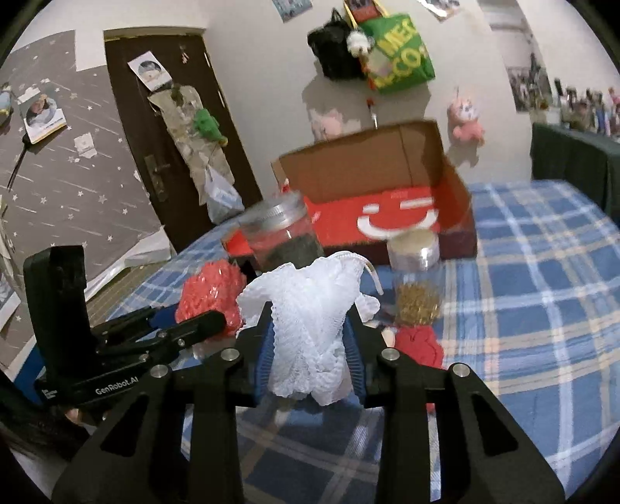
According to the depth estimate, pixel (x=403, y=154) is 424 mm from the camera.
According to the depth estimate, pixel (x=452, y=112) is 876 mm from the camera.
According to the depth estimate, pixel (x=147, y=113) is 924 mm from the camera.
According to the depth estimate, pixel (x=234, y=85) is 1322 mm from the camera.
